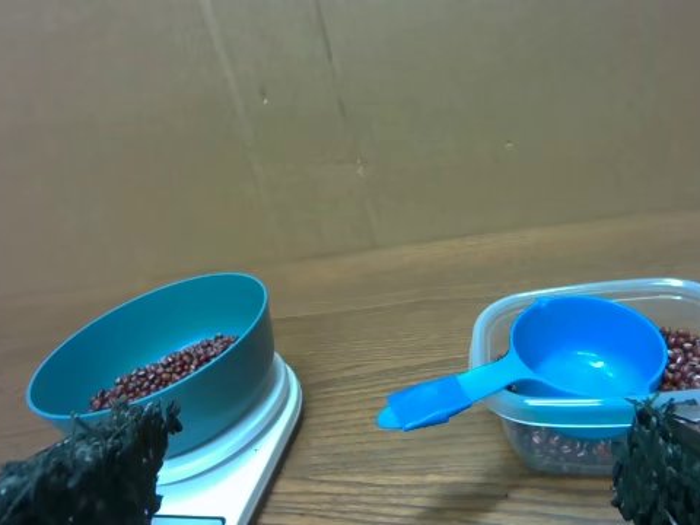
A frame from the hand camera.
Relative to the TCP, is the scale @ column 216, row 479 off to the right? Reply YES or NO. NO.
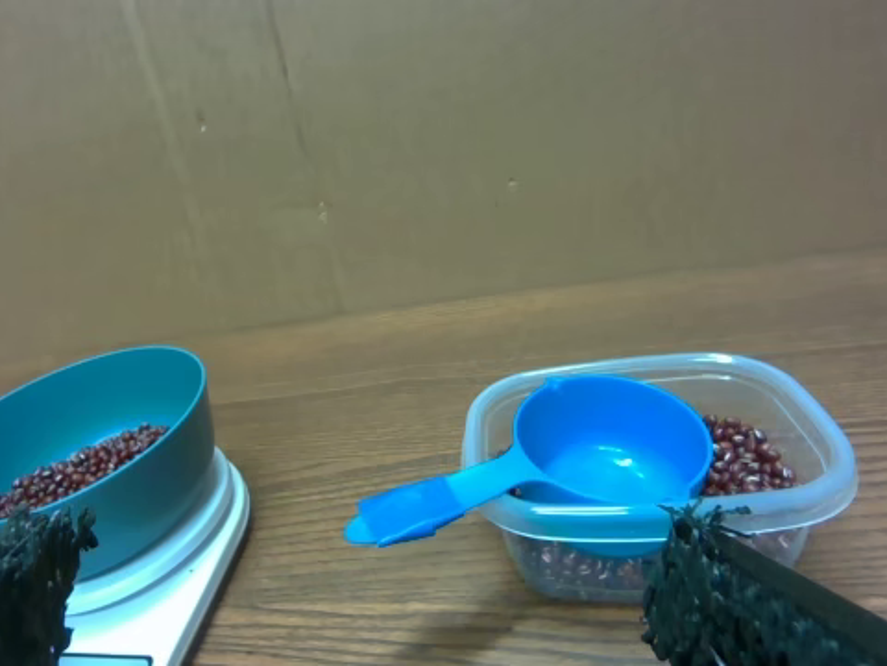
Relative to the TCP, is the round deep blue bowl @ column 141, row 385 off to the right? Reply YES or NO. NO.
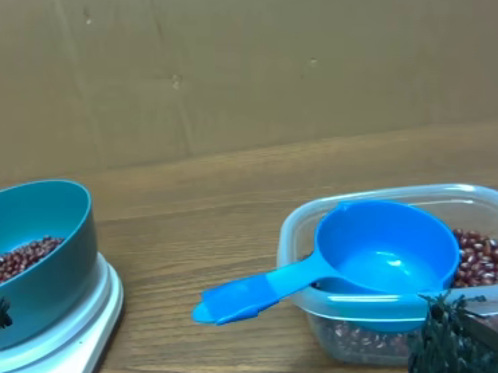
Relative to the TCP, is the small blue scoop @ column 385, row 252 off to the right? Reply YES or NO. YES.
